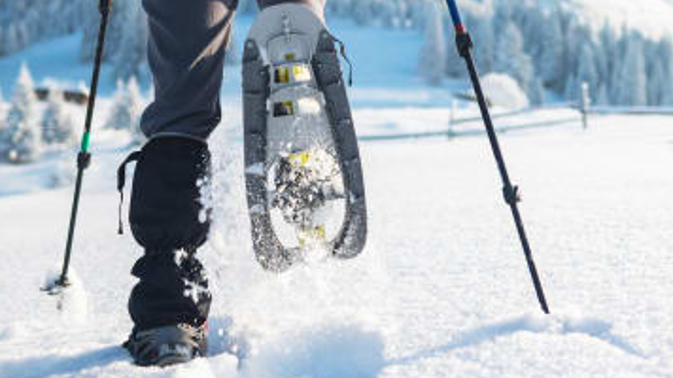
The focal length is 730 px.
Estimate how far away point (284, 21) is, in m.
1.41
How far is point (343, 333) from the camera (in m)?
1.15
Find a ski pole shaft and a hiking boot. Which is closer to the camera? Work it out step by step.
Ski pole shaft: at (97, 76), depth ≈ 160.3 cm
Hiking boot: at (167, 344), depth ≈ 114.8 cm
Compare the depths: 114.8 < 160.3
Closer to the camera: hiking boot
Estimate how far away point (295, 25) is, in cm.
141.0
